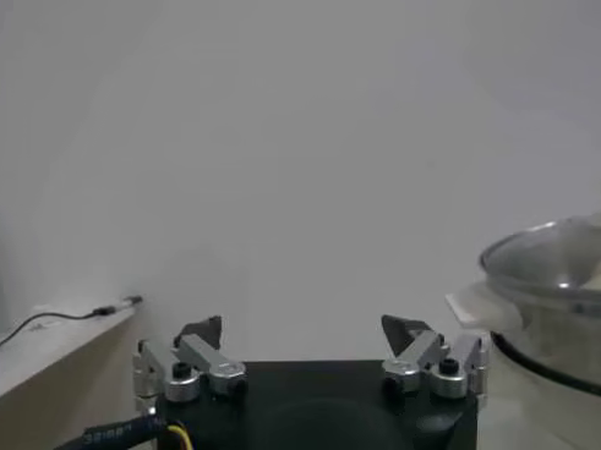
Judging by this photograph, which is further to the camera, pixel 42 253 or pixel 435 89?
pixel 42 253

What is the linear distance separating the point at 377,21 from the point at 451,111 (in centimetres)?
18.6

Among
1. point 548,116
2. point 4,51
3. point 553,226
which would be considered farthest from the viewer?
point 4,51

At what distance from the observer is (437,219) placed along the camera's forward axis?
0.671m

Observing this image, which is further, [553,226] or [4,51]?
[4,51]

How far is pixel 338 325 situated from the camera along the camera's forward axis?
2.273 ft

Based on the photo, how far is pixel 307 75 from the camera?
0.668m

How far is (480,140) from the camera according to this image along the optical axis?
2.156 ft

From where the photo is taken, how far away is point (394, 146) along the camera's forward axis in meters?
0.667

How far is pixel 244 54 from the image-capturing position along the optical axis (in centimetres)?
67.2

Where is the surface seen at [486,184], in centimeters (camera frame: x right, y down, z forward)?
(29.6, -6.5, 66.2)

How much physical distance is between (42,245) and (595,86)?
954 mm

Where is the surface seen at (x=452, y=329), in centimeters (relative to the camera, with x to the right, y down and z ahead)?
(25.2, 17.4, 68.3)

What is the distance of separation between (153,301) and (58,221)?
228 mm

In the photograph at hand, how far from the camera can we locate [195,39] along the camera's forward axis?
0.675 meters

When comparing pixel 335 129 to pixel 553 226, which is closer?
pixel 553 226

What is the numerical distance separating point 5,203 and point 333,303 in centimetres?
62.7

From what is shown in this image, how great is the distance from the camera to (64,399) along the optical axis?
724mm

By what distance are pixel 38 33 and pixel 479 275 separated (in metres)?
0.862

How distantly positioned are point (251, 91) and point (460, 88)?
1.102ft

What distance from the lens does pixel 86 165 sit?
2.293ft

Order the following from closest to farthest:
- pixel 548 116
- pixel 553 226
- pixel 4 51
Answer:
pixel 553 226, pixel 548 116, pixel 4 51

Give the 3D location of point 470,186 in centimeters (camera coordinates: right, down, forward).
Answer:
(27.2, -6.1, 66.3)
